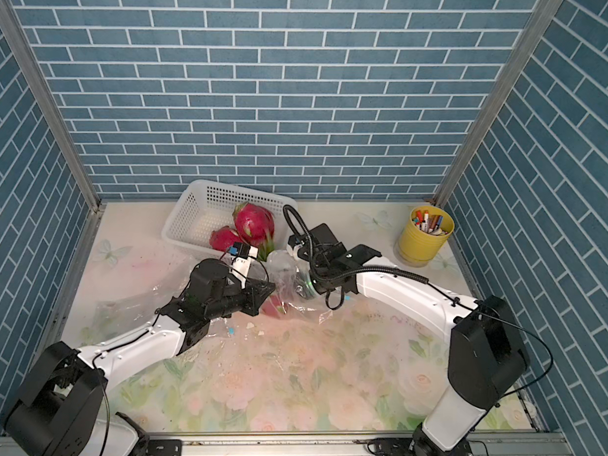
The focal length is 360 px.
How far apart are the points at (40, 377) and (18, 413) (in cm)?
4.7
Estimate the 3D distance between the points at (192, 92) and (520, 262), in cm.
94.3
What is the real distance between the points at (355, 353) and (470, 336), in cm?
47.8
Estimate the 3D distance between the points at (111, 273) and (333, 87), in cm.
81.1
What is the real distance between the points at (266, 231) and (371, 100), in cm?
45.9
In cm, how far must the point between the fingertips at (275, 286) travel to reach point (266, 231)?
21.4
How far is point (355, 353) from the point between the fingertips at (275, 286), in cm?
28.3
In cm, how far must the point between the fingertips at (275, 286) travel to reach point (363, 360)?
30.1
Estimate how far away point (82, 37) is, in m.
0.86
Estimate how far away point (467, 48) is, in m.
0.89
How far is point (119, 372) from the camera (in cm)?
49.1
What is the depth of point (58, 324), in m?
0.97
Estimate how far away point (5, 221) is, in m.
0.83
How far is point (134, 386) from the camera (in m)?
0.85
